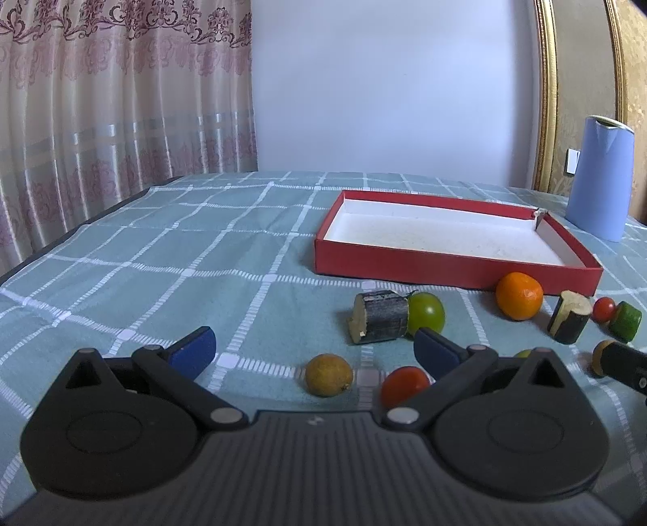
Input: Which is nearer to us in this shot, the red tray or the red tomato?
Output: the red tomato
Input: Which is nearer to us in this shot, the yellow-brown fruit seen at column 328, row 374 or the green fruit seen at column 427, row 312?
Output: the yellow-brown fruit
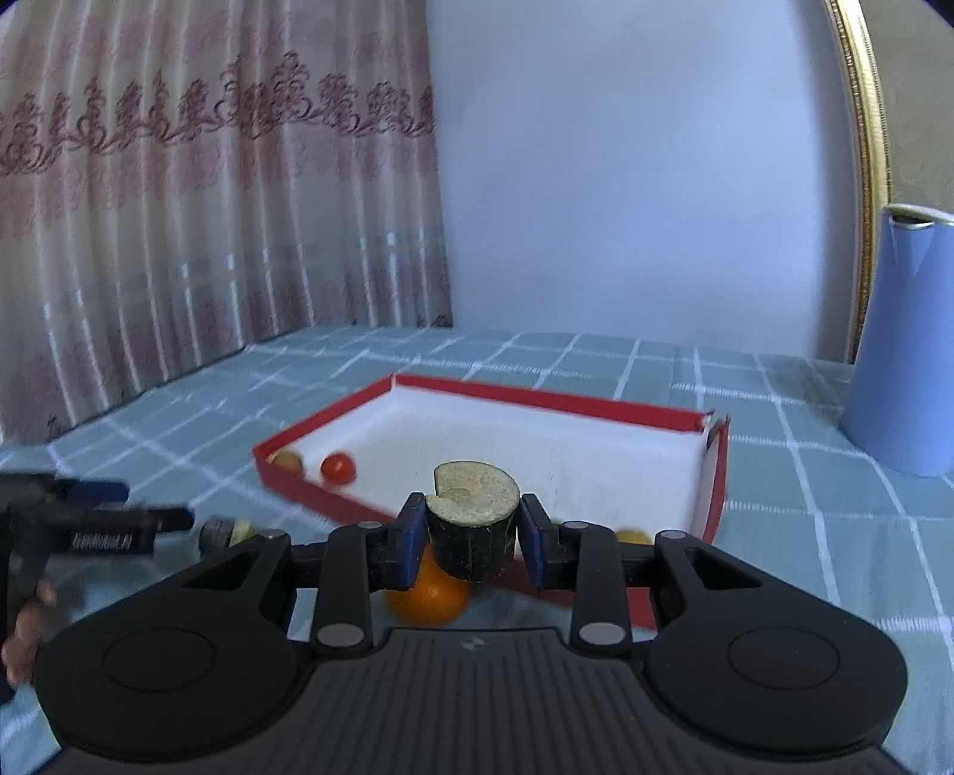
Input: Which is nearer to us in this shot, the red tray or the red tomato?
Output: the red tray
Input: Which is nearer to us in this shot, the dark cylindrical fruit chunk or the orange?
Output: the dark cylindrical fruit chunk
